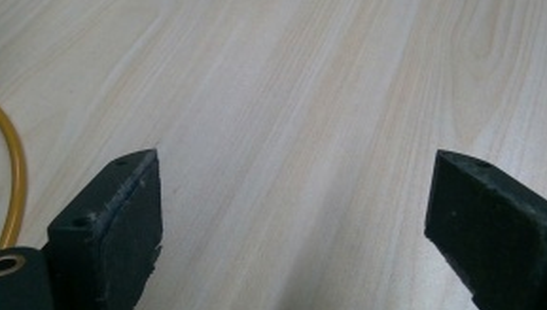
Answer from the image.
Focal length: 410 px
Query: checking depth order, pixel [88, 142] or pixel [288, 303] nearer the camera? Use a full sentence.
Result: Between pixel [88, 142] and pixel [288, 303], the one closer to the camera is pixel [288, 303].
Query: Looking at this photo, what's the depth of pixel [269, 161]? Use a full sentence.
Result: Pixel [269, 161] sits 17.3 centimetres from the camera.
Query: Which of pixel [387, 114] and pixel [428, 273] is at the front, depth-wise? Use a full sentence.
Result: Of the two, pixel [387, 114] and pixel [428, 273], the one nearest the camera is pixel [428, 273].
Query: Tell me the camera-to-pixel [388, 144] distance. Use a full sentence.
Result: The distance from the camera to pixel [388, 144] is 17.8 centimetres.
